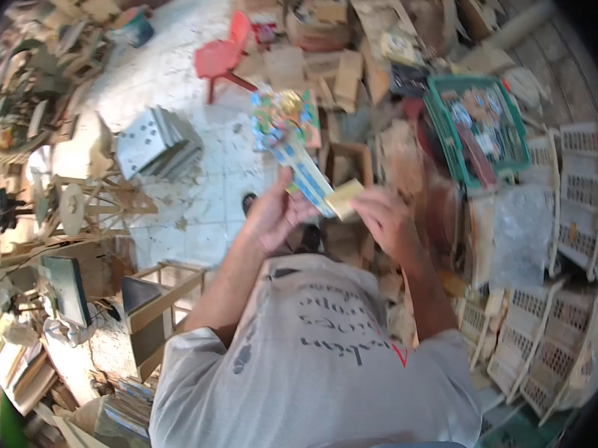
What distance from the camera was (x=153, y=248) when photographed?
131.8 cm

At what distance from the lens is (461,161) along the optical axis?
1.122ft

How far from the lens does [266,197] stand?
32.5 cm

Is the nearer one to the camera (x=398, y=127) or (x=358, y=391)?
(x=358, y=391)

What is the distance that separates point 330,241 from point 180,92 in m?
1.46

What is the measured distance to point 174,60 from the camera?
127.4cm

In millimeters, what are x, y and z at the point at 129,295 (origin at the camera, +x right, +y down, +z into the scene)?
(-755, 320, 790)

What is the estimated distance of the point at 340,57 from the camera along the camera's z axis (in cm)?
101.6

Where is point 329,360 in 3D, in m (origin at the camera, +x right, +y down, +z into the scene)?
(0.035, 0.144, 0.211)

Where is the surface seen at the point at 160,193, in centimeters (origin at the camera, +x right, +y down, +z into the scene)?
(-89.3, -20.6, 128.7)

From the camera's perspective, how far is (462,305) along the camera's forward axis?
608 millimetres

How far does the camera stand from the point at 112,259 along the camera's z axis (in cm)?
114.1

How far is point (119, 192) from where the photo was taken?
1197mm

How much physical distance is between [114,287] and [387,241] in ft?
5.66

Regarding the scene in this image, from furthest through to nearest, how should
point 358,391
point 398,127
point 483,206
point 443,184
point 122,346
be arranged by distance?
point 122,346
point 398,127
point 443,184
point 483,206
point 358,391

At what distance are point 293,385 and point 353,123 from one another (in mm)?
1343

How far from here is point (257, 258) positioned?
1.085 feet

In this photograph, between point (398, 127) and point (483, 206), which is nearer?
point (483, 206)

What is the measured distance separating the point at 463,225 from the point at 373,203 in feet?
1.21

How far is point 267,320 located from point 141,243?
1.46 m

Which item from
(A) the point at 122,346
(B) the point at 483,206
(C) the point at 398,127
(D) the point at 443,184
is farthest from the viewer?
(A) the point at 122,346

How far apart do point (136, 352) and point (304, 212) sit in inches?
28.56
